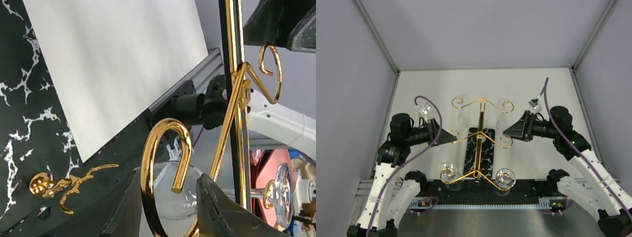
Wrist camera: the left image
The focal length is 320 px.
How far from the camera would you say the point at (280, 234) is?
The distance between the lens and the point at (280, 234) is 7.7 cm.
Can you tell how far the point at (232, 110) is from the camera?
The point at (232, 110) appears at a camera distance of 18.3 cm.
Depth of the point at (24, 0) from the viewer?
The estimated depth of the point at (24, 0) from the camera is 38.4 cm.
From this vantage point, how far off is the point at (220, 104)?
The distance from the camera to the point at (220, 104) is 55.3 cm.
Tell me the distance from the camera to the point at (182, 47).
The point at (182, 47) appears at a camera distance of 71.2 cm.
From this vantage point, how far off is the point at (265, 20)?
The depth of the point at (265, 20) is 31.0 cm.
